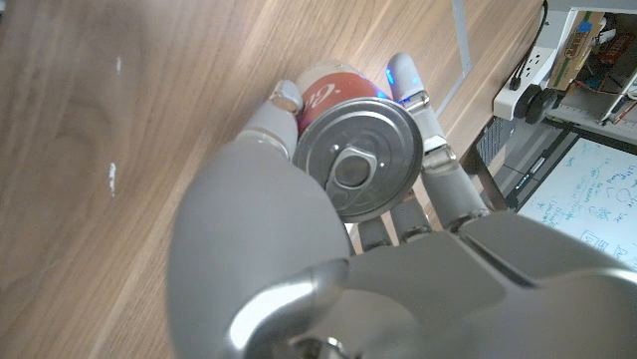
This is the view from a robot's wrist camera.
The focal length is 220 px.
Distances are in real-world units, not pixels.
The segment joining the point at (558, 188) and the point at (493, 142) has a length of 138.0cm.
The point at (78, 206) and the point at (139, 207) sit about 3.8cm from each other.
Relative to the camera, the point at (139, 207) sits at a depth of 20.1cm.
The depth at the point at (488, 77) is 48.3cm.
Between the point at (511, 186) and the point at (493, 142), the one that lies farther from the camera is the point at (511, 186).
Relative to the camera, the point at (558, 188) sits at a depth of 158.2cm.
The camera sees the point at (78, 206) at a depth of 17.4cm.
